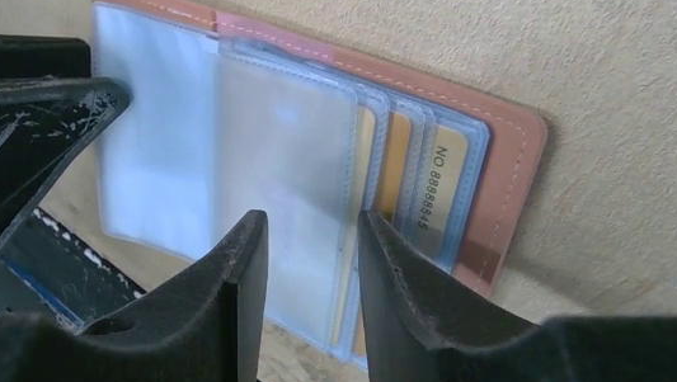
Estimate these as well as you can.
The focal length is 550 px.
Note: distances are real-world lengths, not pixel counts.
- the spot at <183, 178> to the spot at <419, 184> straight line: 93 mm
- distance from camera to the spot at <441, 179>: 145 mm
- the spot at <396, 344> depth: 79 mm
